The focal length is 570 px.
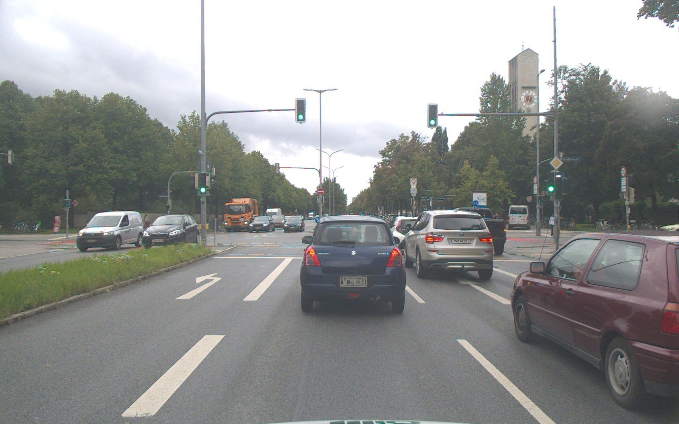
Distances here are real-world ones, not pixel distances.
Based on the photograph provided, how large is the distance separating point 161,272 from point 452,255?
7.30 m

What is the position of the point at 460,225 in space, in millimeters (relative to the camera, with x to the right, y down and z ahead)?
(2722, 390, 13475)

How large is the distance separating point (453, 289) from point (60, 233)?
51.0 m

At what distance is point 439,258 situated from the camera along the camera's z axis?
1337cm

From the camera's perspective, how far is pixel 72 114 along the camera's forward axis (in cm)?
5991

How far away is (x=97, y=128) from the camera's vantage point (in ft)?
201

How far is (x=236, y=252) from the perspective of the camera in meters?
22.8

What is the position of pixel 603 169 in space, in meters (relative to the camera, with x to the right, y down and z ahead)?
(25.81, -3.70, 56.97)

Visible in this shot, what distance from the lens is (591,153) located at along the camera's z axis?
58424 mm

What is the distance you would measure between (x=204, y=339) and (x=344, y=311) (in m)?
2.41

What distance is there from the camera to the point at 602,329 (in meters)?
4.98

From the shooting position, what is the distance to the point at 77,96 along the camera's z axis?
62008 millimetres

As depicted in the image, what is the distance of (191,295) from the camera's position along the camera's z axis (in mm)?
10743

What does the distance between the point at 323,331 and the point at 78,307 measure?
414 centimetres

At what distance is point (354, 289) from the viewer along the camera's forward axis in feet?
27.8

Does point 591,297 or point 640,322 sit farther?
point 591,297

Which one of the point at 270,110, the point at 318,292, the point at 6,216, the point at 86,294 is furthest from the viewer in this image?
the point at 6,216

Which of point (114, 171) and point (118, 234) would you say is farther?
point (114, 171)

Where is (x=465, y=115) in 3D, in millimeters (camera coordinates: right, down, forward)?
(5206, -3831, 24577)

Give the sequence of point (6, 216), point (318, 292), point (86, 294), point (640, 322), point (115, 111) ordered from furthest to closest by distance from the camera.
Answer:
point (115, 111) > point (6, 216) > point (86, 294) > point (318, 292) > point (640, 322)

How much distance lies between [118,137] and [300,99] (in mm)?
48808

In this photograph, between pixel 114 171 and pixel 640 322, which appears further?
pixel 114 171

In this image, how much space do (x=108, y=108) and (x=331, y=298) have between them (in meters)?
61.5
